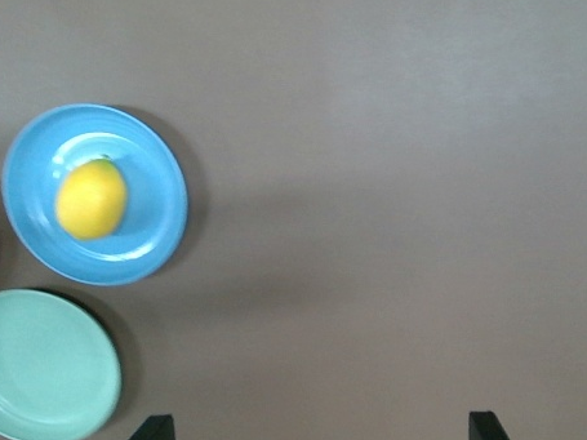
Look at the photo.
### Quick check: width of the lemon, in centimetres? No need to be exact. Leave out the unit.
8

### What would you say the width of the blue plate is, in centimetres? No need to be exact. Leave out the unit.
20

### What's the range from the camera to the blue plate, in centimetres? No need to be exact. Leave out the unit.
56

